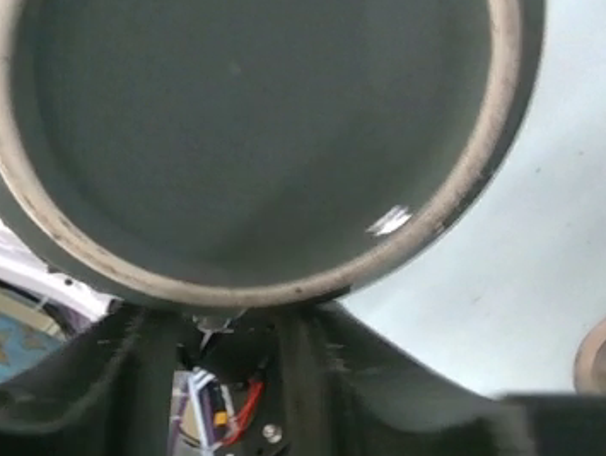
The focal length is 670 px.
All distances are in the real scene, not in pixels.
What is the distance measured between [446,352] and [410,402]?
409 mm

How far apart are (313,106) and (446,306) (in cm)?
40.2

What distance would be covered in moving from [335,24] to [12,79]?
0.160 feet

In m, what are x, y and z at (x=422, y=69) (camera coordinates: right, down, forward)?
(0.018, -0.025, 0.106)

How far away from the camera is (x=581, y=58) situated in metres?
0.516

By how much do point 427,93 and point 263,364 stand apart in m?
0.477

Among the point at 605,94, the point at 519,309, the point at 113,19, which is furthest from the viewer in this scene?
the point at 605,94

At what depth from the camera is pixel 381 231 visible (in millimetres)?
115

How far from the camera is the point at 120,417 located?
0.071 metres

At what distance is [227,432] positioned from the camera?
56.4 cm

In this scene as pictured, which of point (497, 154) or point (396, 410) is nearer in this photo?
point (396, 410)

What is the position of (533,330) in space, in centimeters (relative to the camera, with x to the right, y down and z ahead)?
(14.2, 6.3, 43.4)

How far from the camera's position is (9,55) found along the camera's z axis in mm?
91

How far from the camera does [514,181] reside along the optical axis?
19.76 inches

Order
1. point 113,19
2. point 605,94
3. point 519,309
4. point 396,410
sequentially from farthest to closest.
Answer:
1. point 605,94
2. point 519,309
3. point 113,19
4. point 396,410

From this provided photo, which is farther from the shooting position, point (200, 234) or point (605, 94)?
point (605, 94)

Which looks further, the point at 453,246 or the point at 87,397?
the point at 453,246

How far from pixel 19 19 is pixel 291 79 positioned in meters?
0.041

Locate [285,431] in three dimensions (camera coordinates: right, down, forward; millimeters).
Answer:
(-14, 154, 516)

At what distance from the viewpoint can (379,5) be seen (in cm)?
10.1

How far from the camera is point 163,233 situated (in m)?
0.110

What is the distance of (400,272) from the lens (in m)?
0.535

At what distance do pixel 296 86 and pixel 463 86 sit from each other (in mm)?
26
